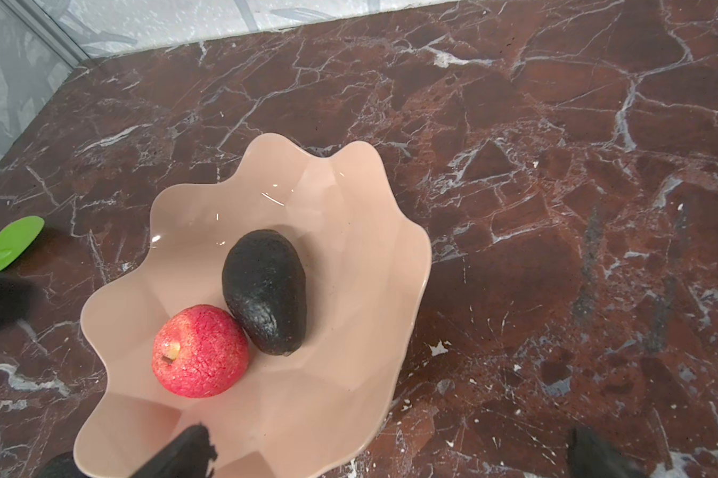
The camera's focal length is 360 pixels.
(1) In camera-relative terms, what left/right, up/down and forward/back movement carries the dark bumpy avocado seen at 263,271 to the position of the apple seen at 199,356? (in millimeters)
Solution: 33 millimetres left, then 48 millimetres down, then 23 millimetres back
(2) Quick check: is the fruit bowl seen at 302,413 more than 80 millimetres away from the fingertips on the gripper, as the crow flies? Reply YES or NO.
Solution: YES
